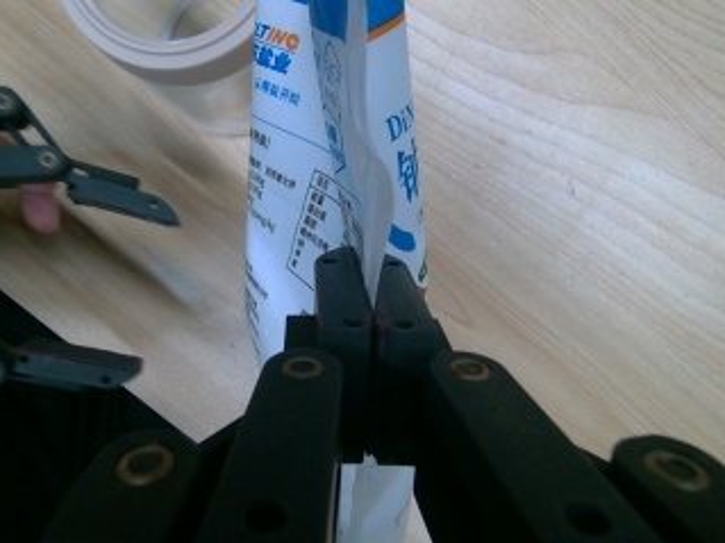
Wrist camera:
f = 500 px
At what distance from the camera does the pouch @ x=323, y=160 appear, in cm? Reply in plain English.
The pouch @ x=323, y=160 lies at roughly 13.4 cm from the camera.
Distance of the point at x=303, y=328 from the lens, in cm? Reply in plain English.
Looking through the camera, the point at x=303, y=328 is about 9.3 cm away.
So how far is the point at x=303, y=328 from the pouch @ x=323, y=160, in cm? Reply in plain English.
A straight line from the point at x=303, y=328 to the pouch @ x=323, y=160 would be 5.8 cm long.
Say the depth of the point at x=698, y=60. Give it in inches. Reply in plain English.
From the lens, the point at x=698, y=60 is about 9.9 in away.
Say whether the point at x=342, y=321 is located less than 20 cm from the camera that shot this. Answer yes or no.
Yes
